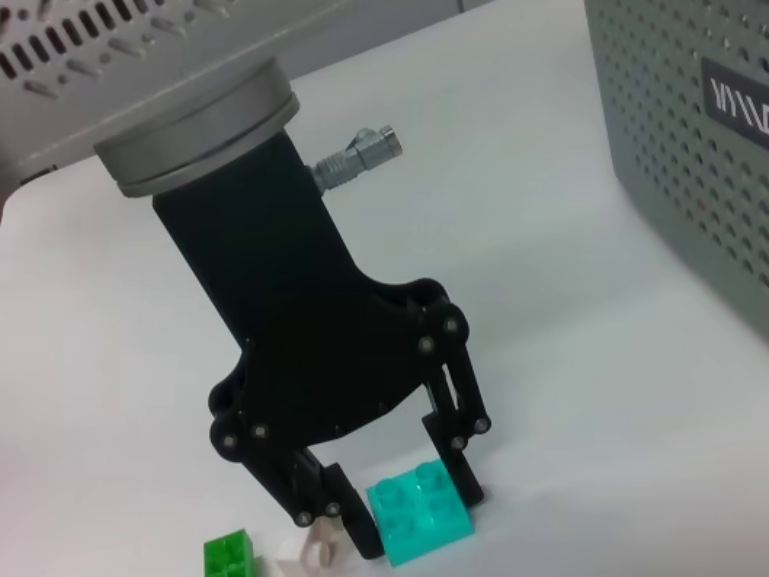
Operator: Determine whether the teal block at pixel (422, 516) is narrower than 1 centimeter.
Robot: no
